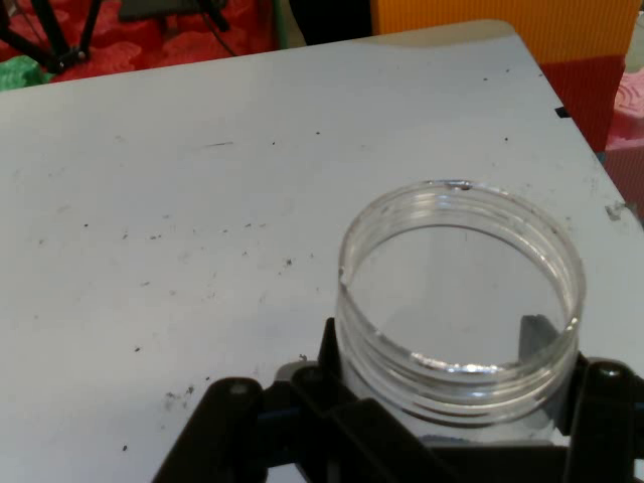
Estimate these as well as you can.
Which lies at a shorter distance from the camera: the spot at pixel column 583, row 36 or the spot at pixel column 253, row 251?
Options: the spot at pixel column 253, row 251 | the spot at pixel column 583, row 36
the spot at pixel column 253, row 251
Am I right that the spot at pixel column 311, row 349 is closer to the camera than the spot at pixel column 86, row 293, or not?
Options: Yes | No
Yes
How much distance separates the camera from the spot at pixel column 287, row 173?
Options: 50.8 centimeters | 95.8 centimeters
50.8 centimeters
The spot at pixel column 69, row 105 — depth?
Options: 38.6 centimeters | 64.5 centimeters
64.5 centimeters
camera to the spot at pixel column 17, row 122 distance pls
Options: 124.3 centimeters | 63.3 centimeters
63.3 centimeters
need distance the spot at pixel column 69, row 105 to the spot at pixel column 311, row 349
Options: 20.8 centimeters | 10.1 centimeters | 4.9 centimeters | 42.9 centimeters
42.9 centimeters
